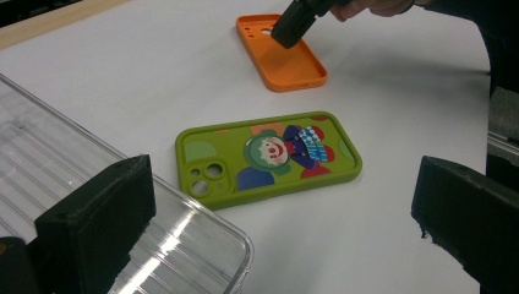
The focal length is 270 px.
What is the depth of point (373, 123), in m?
0.277
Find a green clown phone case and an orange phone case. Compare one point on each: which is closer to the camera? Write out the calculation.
Green clown phone case: pixel (251, 161), depth ≈ 21.8 cm
Orange phone case: pixel (290, 69), depth ≈ 32.1 cm
Depths: 21.8 < 32.1
Closer: green clown phone case
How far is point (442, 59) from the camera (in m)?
0.376
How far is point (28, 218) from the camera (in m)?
0.184
